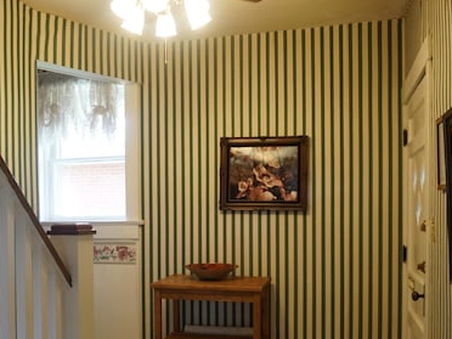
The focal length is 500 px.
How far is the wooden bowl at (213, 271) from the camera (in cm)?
336.1
